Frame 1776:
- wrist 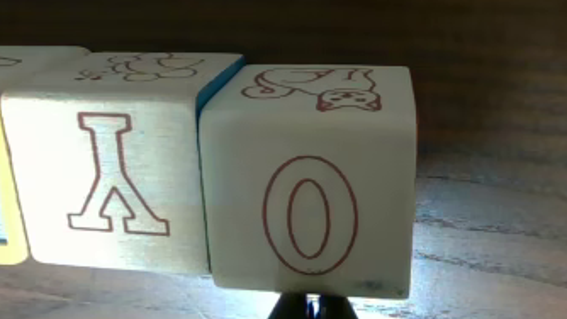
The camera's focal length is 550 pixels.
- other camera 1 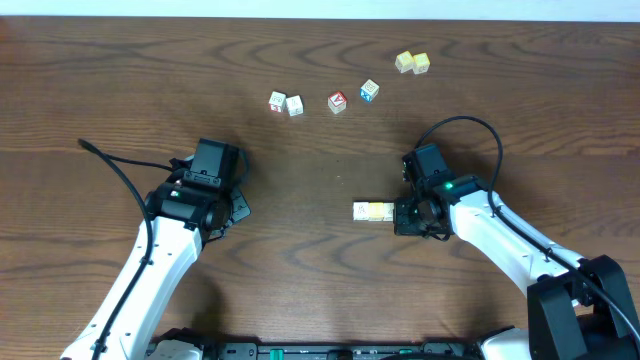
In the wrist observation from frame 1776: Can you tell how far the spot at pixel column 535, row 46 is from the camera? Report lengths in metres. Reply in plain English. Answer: 0.093 meters or so.
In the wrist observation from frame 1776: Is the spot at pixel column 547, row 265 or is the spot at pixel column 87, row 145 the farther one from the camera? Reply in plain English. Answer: That's the spot at pixel column 547, row 265.
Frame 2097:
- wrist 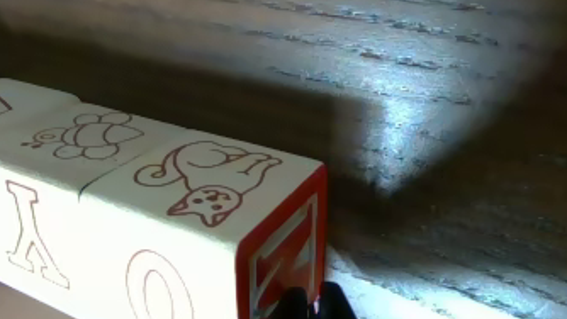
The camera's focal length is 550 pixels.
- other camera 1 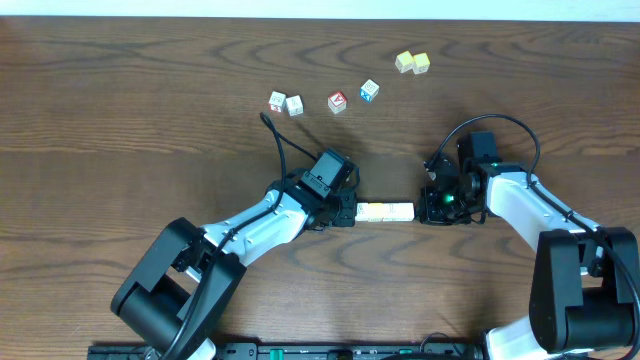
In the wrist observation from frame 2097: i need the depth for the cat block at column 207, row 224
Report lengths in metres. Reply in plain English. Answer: Roughly 0.082 meters.
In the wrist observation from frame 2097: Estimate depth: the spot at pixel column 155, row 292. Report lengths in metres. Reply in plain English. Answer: Somewhere near 0.088 meters.
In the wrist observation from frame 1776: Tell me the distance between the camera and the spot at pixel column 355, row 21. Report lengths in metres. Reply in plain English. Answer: Somewhere near 0.096 meters.
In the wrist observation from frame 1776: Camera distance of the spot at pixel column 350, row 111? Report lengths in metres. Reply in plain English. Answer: Its depth is about 0.075 meters.
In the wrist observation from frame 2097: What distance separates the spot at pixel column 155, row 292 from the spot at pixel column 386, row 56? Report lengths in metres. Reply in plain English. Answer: About 0.052 meters apart.
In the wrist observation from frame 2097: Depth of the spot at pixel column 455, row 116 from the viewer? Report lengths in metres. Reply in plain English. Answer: Roughly 0.083 meters.
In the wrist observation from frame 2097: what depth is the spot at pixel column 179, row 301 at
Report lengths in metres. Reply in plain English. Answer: It's roughly 0.086 meters from the lens.
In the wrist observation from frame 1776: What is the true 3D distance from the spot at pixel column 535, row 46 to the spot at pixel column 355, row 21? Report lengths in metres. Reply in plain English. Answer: Around 0.031 meters, point to point.
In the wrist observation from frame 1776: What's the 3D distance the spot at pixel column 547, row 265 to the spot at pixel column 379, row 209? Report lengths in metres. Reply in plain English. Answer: Around 0.052 meters.
